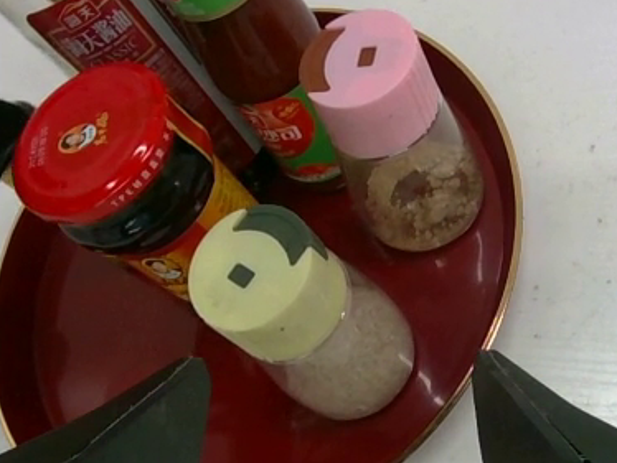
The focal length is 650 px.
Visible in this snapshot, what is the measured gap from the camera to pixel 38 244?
415mm

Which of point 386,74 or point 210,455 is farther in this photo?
point 210,455

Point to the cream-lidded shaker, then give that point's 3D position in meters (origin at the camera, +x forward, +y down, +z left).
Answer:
(268, 287), at (0.213, 0.019, 0.013)

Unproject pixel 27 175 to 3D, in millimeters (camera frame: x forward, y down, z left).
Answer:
(241, -20, 100)

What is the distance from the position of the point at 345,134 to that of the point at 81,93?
0.324ft

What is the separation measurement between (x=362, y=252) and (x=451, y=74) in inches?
4.05

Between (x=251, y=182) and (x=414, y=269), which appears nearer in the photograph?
(x=414, y=269)

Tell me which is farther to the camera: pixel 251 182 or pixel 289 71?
pixel 251 182

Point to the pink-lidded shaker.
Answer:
(372, 81)

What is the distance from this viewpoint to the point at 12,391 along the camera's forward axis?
35.8cm

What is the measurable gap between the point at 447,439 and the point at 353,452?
0.04 meters

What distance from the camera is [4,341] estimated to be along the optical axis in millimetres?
375

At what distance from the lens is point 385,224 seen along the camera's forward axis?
30.4 cm

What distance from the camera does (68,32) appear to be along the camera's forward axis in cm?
26.4

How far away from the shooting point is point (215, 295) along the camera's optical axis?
21.9cm

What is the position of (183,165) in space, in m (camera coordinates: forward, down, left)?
(0.238, -0.023, 0.044)

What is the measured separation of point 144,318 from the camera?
0.37m

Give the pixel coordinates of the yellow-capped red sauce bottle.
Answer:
(235,7)

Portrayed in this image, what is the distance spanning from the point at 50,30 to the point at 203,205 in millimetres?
89

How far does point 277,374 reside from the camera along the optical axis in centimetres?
26.2
